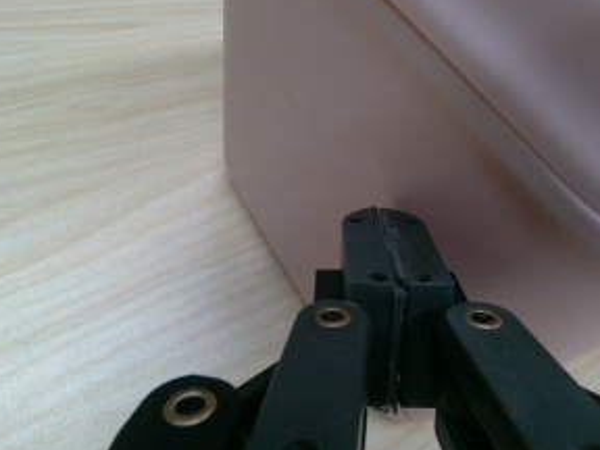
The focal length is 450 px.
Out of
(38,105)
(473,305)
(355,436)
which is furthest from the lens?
(38,105)

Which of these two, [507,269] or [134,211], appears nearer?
[507,269]

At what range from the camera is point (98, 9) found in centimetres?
27.4

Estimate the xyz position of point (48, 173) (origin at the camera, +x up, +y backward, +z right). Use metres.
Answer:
(0.022, -0.204, -0.107)

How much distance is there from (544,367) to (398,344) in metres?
0.03

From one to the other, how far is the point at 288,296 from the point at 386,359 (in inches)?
4.18

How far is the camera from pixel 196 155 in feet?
0.73

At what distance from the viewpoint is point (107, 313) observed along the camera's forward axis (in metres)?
0.17

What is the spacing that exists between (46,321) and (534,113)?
0.17 meters

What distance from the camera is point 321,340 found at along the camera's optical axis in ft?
0.23

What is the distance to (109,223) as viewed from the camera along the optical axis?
0.635 feet

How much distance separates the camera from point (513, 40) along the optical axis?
0.06 metres

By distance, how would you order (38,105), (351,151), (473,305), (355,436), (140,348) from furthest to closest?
(38,105) > (140,348) > (351,151) > (473,305) > (355,436)

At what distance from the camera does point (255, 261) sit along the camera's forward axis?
0.633 feet

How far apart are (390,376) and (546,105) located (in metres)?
0.05

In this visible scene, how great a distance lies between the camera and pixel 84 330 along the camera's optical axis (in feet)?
0.55

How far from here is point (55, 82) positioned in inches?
9.25

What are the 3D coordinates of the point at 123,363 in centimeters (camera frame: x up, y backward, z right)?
(-4.8, -16.3, -6.1)

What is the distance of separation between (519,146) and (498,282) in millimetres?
30

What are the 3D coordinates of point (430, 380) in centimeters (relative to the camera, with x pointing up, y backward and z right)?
(-2.8, -8.0, 2.4)

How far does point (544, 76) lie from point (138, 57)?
0.24m

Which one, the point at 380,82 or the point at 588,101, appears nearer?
the point at 588,101

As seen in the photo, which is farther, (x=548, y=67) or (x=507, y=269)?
(x=507, y=269)
